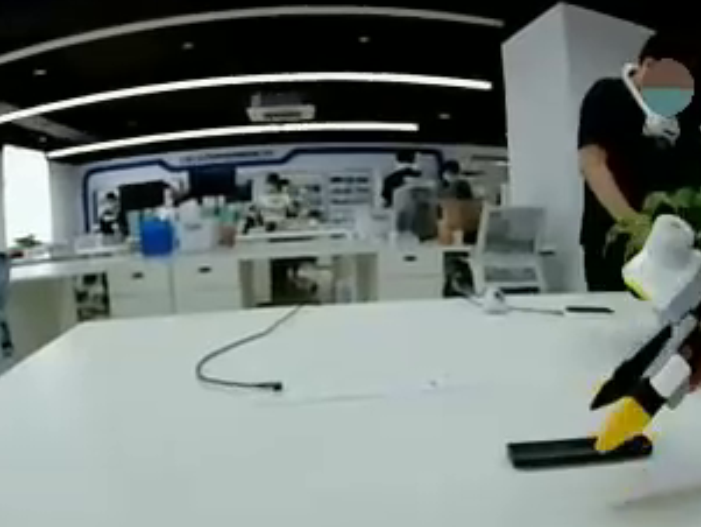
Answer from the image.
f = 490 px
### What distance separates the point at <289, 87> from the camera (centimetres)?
about 502.5 cm

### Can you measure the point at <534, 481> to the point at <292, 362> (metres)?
about 0.438 m

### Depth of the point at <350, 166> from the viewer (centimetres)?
about 510.4 cm

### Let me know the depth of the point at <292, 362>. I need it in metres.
about 0.730 m

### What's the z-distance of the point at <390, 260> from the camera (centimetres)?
about 285.6 cm

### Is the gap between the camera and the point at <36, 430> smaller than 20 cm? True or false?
false

